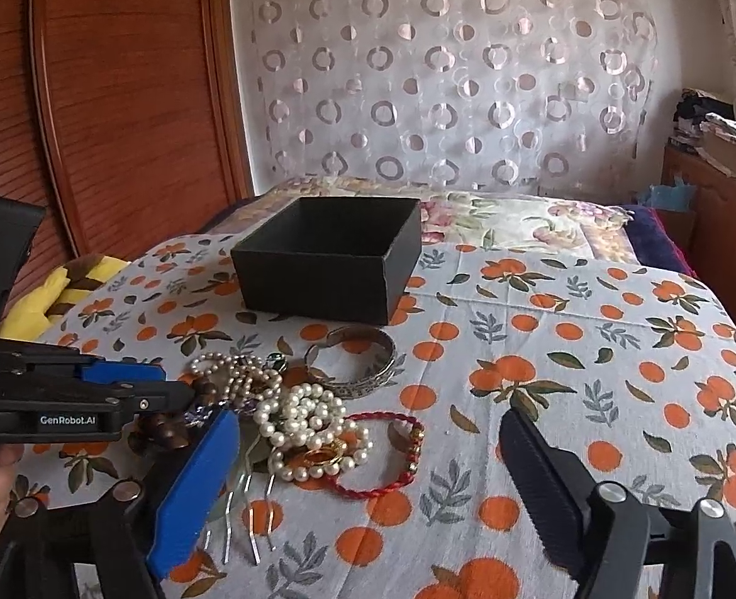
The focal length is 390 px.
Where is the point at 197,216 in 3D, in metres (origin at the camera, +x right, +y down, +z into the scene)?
(-0.587, -0.289, 1.225)

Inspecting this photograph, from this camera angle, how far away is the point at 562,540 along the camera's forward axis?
64mm

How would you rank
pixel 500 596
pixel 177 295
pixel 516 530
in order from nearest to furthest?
pixel 500 596 → pixel 516 530 → pixel 177 295

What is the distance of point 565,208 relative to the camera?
1.207 m

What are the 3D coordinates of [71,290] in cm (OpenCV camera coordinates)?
(-52.2, -2.1, 53.6)

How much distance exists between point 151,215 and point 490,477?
115.3cm

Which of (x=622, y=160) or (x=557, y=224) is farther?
(x=622, y=160)

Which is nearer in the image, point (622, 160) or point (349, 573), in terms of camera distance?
point (349, 573)

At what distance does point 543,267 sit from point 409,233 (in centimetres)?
13.6

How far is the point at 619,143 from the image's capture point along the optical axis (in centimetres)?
163.7

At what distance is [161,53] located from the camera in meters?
0.897

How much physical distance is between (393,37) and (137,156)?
150.1 cm

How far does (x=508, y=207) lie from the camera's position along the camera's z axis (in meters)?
1.223

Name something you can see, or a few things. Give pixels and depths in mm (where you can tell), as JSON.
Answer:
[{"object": "wooden wardrobe", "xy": [57, 93]}, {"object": "silver bangle", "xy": [355, 361]}, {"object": "hair comb", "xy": [251, 524], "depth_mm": 156}, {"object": "yellow cushion", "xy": [50, 295], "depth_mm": 482}, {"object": "open black box", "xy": [330, 256], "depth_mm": 263}, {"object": "red cord bracelet", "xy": [381, 455]}]

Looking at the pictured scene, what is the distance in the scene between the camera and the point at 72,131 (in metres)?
0.679

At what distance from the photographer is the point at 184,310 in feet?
1.088

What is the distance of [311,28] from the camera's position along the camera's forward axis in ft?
5.882

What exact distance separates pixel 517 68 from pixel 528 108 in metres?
0.225
